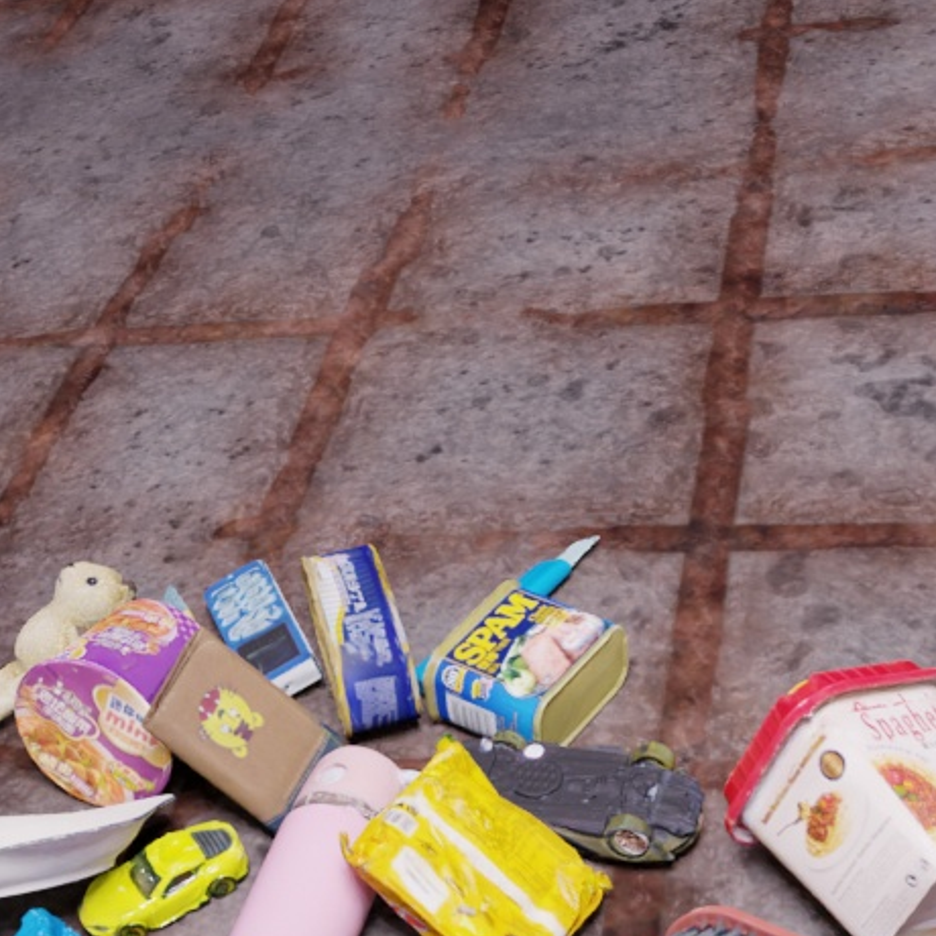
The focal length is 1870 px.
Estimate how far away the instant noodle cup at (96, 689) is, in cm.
116.7
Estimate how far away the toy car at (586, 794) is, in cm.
106.3
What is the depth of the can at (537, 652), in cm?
113.6
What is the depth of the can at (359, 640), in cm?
117.9
